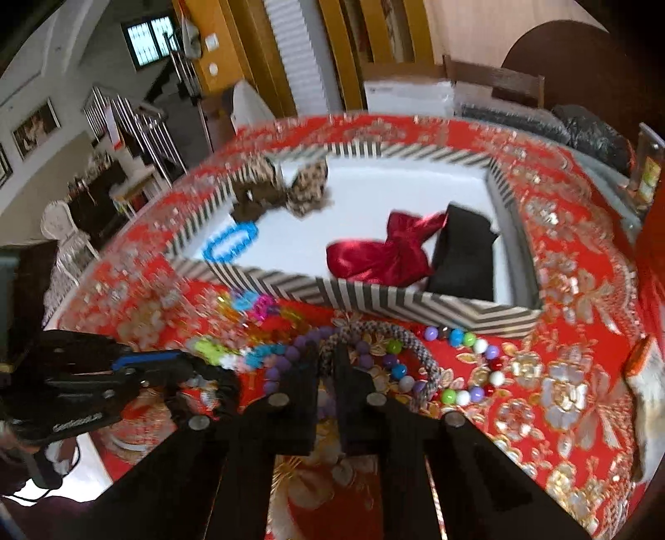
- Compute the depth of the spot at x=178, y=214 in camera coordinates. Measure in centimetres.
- 37.2 centimetres, roughly.
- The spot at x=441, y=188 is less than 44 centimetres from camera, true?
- Yes
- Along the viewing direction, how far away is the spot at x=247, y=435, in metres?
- I'd estimate 0.062 metres.
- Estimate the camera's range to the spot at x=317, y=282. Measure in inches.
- Somewhere near 6.4 inches.
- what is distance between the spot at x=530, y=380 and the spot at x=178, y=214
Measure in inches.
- 19.4 inches
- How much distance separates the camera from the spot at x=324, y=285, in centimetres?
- Looks like 16.3 centimetres.
